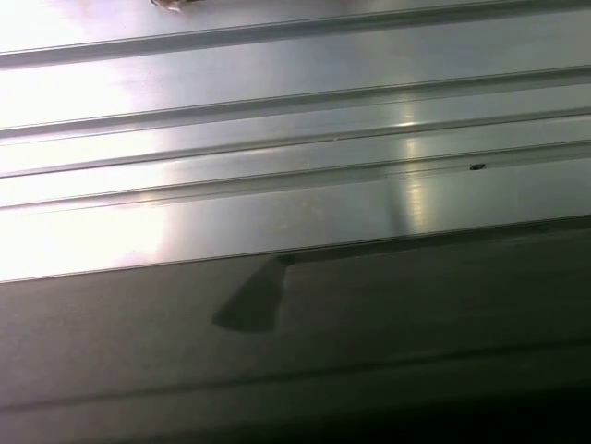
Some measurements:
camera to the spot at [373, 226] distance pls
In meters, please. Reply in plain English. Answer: The depth of the spot at [373, 226] is 0.213 m.
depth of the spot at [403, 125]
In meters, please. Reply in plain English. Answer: The spot at [403, 125] is at a depth of 0.204 m.
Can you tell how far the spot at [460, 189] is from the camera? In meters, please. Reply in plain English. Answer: The distance from the camera to the spot at [460, 189] is 0.212 m.
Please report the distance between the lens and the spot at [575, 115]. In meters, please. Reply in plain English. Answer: The spot at [575, 115] appears at a camera distance of 0.206 m.
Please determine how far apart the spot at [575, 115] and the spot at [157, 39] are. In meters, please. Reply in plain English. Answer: The estimated distance from the spot at [157, 39] to the spot at [575, 115] is 0.235 m.
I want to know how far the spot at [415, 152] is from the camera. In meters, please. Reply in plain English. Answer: From the look of it, the spot at [415, 152] is 0.206 m from the camera.
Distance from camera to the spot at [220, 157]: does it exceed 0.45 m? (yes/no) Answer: no
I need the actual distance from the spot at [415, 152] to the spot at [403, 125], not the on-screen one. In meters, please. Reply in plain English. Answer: The distance of the spot at [415, 152] from the spot at [403, 125] is about 0.016 m.
